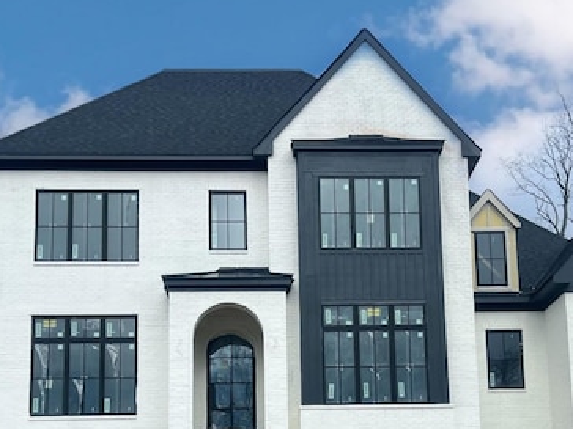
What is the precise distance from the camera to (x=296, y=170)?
28097 millimetres

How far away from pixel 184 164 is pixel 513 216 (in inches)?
314

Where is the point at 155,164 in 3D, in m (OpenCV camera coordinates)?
(-2.98, -1.14, 28.62)

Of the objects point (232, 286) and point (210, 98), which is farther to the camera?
point (210, 98)

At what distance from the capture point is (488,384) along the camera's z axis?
28408 mm

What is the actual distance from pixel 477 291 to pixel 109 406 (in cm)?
891

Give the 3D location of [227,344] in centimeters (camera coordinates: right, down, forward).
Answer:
(-136, 301, 2870)

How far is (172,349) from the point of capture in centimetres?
2665

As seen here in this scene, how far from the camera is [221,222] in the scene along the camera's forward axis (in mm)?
28654

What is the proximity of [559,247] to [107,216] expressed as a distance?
11.3 metres

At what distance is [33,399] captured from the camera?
89.3 ft

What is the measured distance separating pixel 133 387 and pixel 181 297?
2.32 m

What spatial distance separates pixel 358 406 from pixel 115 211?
23.5 ft

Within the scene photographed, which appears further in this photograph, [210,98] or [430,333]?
[210,98]

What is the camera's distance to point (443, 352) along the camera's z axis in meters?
26.9

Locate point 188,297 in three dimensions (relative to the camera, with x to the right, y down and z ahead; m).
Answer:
(-2.12, 1.80, 26.97)

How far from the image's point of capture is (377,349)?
1062 inches

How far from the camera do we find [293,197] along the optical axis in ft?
92.2

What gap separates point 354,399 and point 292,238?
392cm

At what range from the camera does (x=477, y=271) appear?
1162 inches
